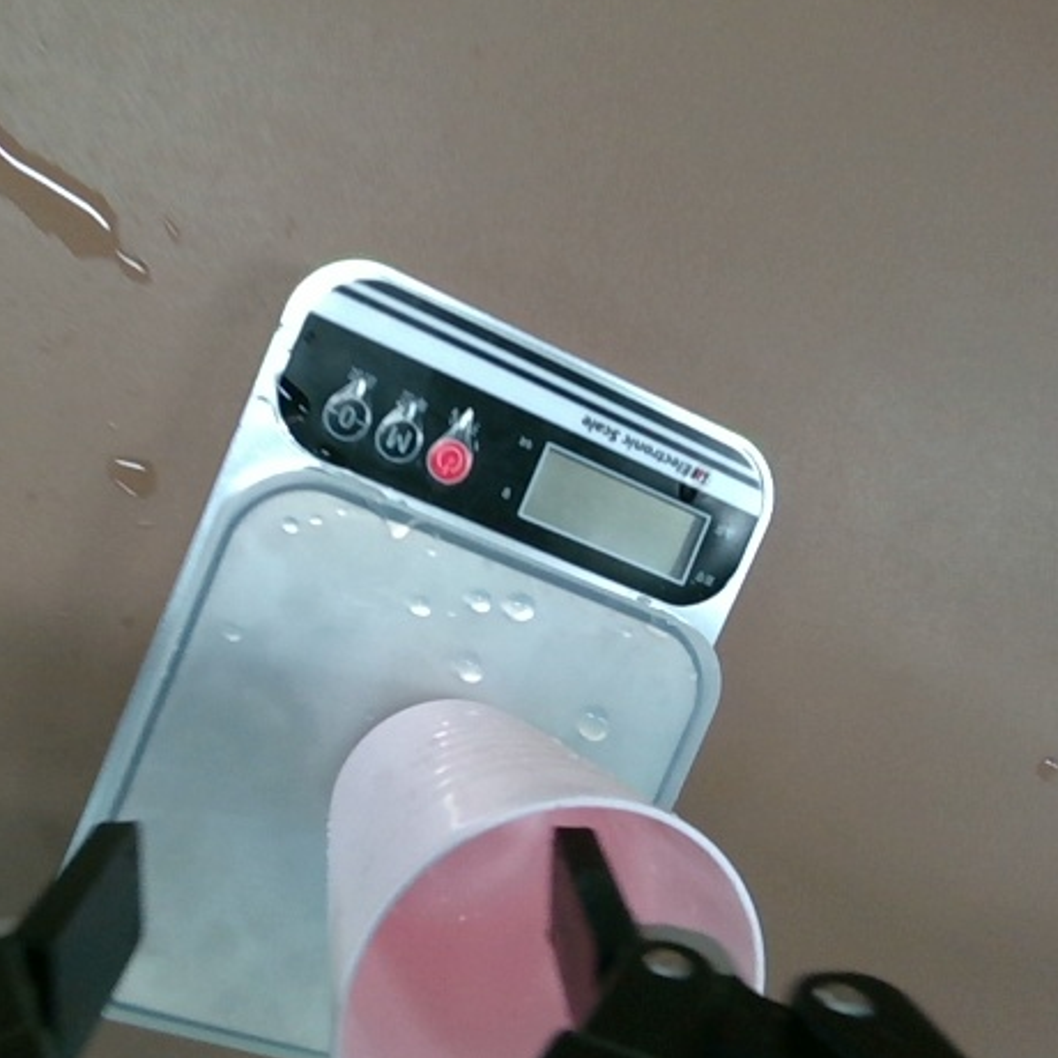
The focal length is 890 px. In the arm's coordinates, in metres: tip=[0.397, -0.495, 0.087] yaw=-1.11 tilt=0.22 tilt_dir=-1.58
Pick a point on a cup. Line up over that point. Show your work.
Cup: pixel (454, 792)
Spot straight below the gripper: (346, 862)
Offset right in the image ~ 0.021 m
Offset up in the image ~ 0.010 m
Image right, in the arm's axes = (cos(yaw), sin(yaw)) = (cos(-1.11), sin(-1.11)) = (0.445, -0.896)
Image up, in the arm's axes = (-sin(yaw), cos(yaw)) = (0.896, 0.445)
Move = offset right * image right + offset up * image up = 0.021 * (0.445, -0.896) + 0.010 * (0.896, 0.445) = (0.018, -0.014) m
Target = tip + move = (0.397, -0.495) + (0.018, -0.014) = (0.415, -0.509) m
Distance to move = sqrt(0.018**2 + (-0.014)**2) = 0.023 m
Already lined up (within 0.02 m)? 0.023 >= 0.02, so no
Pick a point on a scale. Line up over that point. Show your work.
Scale: pixel (449, 514)
Spot straight below the gripper: (346, 862)
Offset right in the image ~ 0.038 m
Offset up in the image ~ 0.050 m
Image right, in the arm's axes = (cos(yaw), sin(yaw)) = (cos(-1.11), sin(-1.11)) = (0.445, -0.896)
Image up, in the arm's axes = (-sin(yaw), cos(yaw)) = (0.896, 0.445)
Move = offset right * image right + offset up * image up = 0.038 * (0.445, -0.896) + 0.050 * (0.896, 0.445) = (0.062, -0.012) m
Target = tip + move = (0.397, -0.495) + (0.062, -0.012) = (0.459, -0.507) m
Distance to move = sqrt(0.062**2 + (-0.012)**2) = 0.063 m
Already lined up (within 0.02 m)? 0.063 >= 0.02, so no
